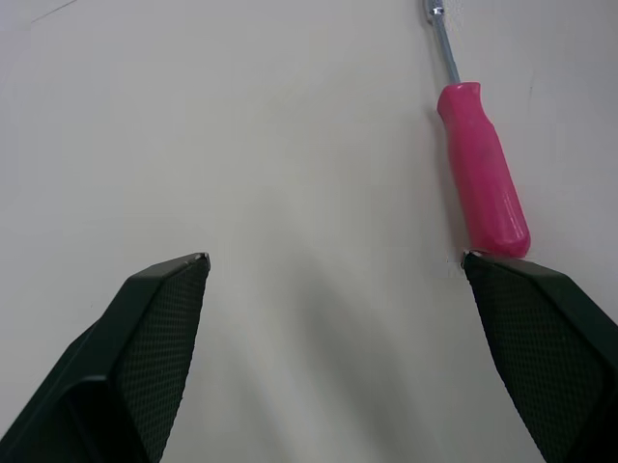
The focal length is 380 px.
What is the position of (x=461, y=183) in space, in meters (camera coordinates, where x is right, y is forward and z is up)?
(0.066, 0.160, 0.021)

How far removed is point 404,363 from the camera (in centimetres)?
14.5

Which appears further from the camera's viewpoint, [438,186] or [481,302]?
[438,186]

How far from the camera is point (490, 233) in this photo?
14.6 centimetres

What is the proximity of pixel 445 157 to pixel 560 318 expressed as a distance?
0.420 feet

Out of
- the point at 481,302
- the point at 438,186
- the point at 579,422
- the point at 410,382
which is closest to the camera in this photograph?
the point at 579,422

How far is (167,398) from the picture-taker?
0.237 feet

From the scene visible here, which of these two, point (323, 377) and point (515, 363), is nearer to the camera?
point (515, 363)

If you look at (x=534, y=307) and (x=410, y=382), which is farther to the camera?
(x=410, y=382)

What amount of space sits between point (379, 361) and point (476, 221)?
6.8 centimetres

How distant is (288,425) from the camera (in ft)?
0.473

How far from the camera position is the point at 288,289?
163 millimetres

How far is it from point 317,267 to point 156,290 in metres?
0.101

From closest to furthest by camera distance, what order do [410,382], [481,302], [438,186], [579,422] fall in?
1. [579,422]
2. [481,302]
3. [410,382]
4. [438,186]

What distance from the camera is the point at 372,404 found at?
0.142 m

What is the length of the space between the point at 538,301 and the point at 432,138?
13.0 cm

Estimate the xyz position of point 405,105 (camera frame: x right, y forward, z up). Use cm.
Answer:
(5.1, 19.2, 6.5)

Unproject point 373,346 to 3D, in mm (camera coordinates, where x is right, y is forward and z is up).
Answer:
(27, 150, -45)

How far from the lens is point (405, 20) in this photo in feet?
0.695

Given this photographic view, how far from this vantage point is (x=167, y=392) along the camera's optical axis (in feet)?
0.236

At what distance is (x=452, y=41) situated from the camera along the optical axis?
0.205 m

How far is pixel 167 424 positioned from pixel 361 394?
0.090 meters
